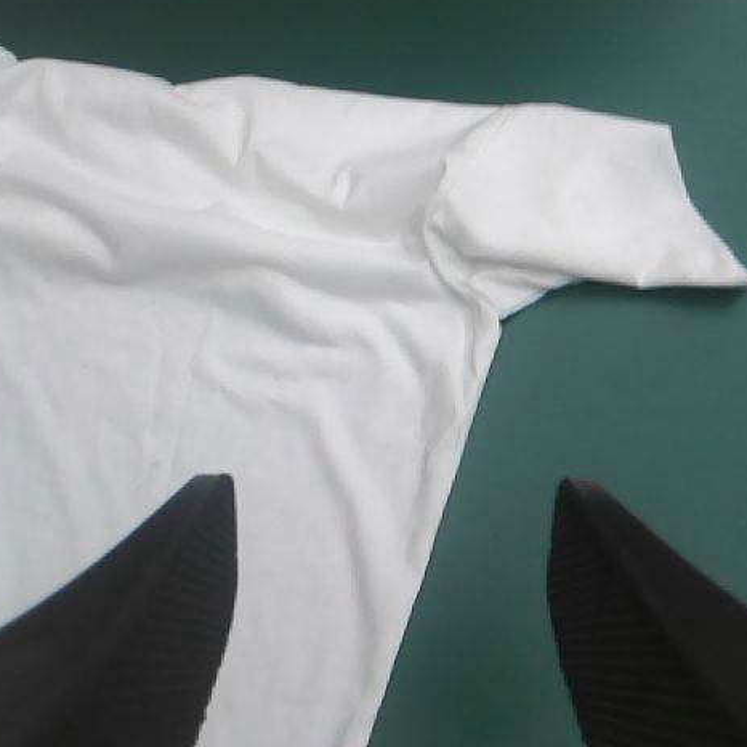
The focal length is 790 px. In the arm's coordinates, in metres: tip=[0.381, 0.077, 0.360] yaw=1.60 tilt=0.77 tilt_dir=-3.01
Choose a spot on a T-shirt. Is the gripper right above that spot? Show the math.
T-shirt: pixel (149, 282)
Where the gripper would land: (440, 623)
Gap right in the picture ~ -0.166 m
Gap up in the picture ~ 0.183 m
Picture right, in the arm's axes = (cos(yaw), sin(yaw)) = (cos(1.60), sin(1.60)) = (-0.029, 1.000)
Picture up, in the arm's axes = (-sin(yaw), cos(yaw)) = (-1.000, -0.029)
Move = gap right * picture right + gap up * picture up = -0.166 * (-0.029, 1.000) + 0.183 * (-1.000, -0.029) = (-0.178, -0.171) m
New position = tip + move = (0.381, 0.077) + (-0.178, -0.171) = (0.203, -0.094) m
Distance to move = sqrt((-0.178)**2 + (-0.171)**2) = 0.247 m
Lined up (within 0.02 m)? 0.247 >= 0.02, so no
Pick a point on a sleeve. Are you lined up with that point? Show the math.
Sleeve: pixel (526, 201)
Where the gripper would land: (440, 623)
Gap right in the picture ~ 0.052 m
Gap up in the picture ~ 0.224 m
Picture right, in the arm's axes = (cos(yaw), sin(yaw)) = (cos(1.60), sin(1.60)) = (-0.029, 1.000)
Picture up, in the arm's axes = (-sin(yaw), cos(yaw)) = (-1.000, -0.029)
Move = gap right * picture right + gap up * picture up = 0.052 * (-0.029, 1.000) + 0.224 * (-1.000, -0.029) = (-0.226, 0.046) m
New position = tip + move = (0.381, 0.077) + (-0.226, 0.046) = (0.155, 0.123) m
Distance to move = sqrt((-0.226)**2 + 0.046**2) = 0.231 m
Lined up (within 0.02 m)? 0.231 >= 0.02, so no
